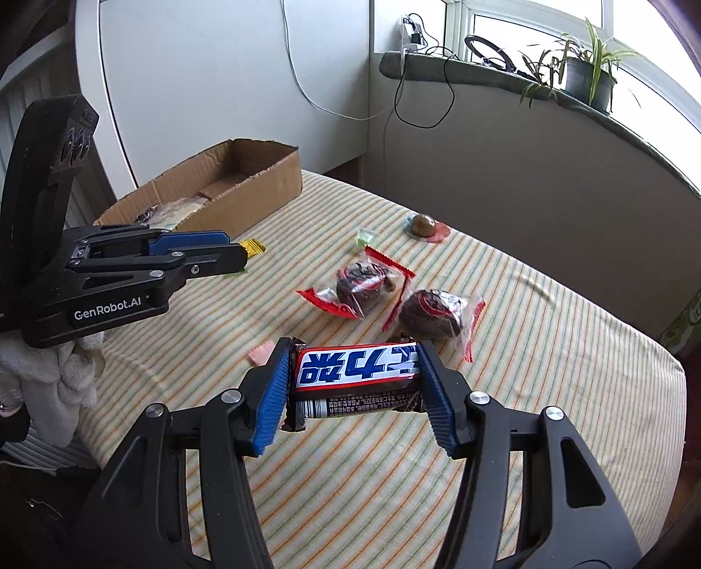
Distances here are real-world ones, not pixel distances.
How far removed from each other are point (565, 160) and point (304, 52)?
602 mm

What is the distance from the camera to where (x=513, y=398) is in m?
0.161

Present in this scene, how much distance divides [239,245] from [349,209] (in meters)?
0.184

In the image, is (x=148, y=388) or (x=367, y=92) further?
(x=367, y=92)

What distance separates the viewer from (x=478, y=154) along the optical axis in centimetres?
54.2

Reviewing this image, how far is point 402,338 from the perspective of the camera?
201mm

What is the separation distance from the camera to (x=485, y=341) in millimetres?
197

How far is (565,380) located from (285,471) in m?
0.228

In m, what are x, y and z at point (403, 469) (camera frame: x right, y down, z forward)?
(0.032, 0.121, 0.134)

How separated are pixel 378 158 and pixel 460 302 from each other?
660mm

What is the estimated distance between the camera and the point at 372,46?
20.47 inches

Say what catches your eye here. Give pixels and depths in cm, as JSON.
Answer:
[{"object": "chocolate bar", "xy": [357, 372], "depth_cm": 10.2}]

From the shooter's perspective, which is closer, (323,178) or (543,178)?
(323,178)

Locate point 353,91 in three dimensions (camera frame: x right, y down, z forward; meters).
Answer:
(0.003, -0.481, 0.582)

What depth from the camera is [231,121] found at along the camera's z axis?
1.289 feet

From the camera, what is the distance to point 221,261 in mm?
146

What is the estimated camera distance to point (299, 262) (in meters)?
0.256
